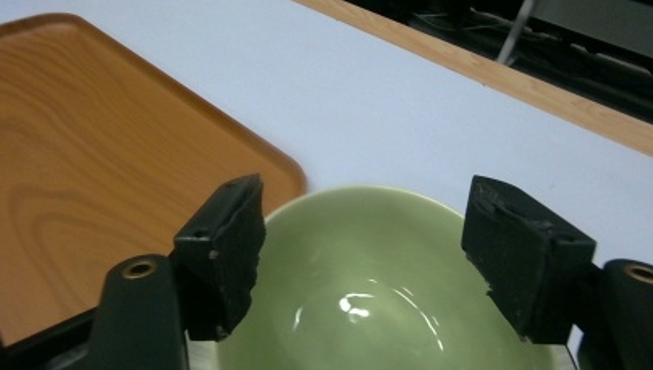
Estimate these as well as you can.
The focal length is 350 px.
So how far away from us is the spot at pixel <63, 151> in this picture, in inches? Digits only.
10.4
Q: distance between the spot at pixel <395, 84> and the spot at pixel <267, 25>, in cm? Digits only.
18.3
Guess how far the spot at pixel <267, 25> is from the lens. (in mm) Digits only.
426
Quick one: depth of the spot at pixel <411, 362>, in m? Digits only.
0.179
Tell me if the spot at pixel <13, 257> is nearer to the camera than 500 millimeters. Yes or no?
Yes.
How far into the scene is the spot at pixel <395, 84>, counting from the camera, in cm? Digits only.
35.6
